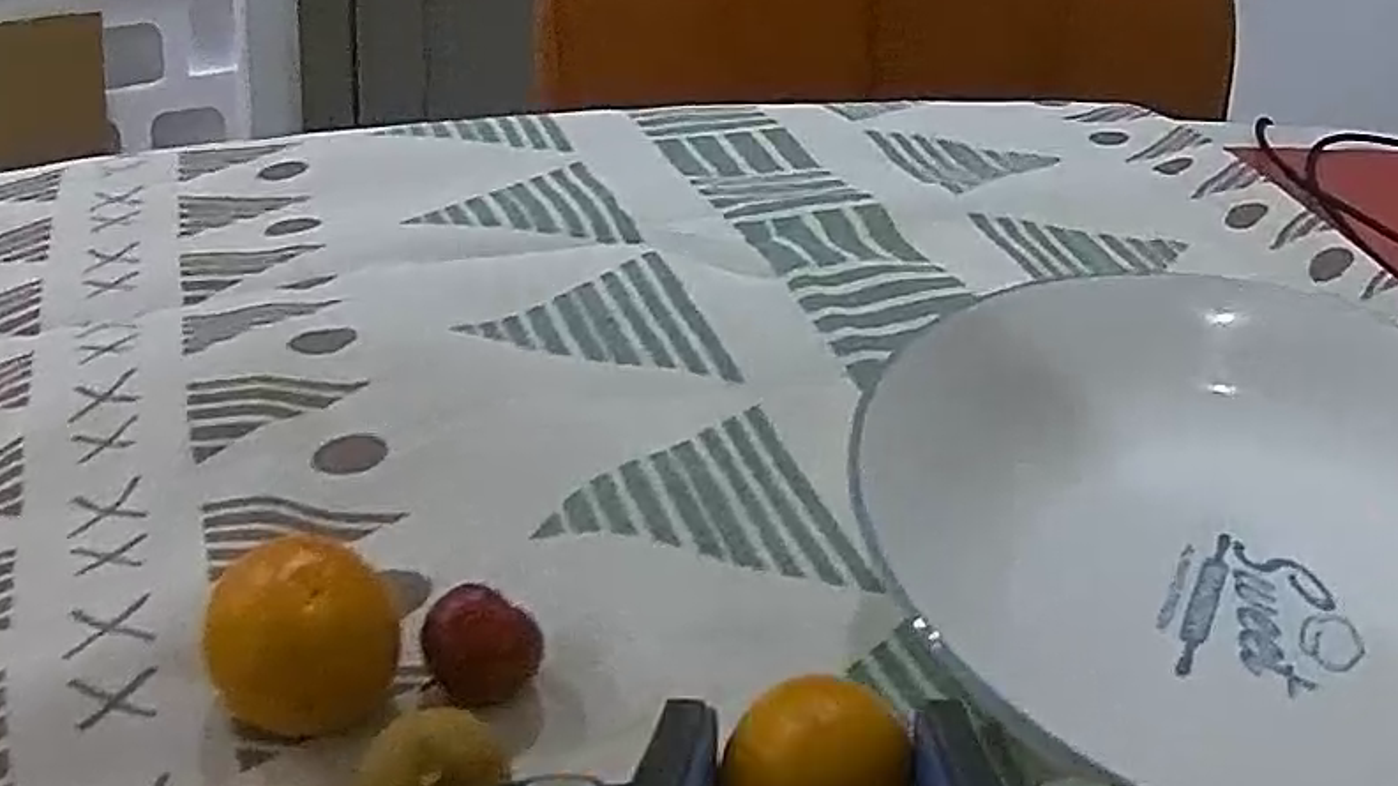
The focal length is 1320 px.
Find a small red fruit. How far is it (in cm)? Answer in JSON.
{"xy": [479, 640], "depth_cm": 24.7}
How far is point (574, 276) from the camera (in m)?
0.396
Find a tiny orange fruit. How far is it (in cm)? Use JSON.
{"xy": [302, 640], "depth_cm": 22.9}
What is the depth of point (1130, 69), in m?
0.842
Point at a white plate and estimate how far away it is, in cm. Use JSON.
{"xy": [1155, 504], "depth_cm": 32.8}
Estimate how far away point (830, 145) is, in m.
0.513
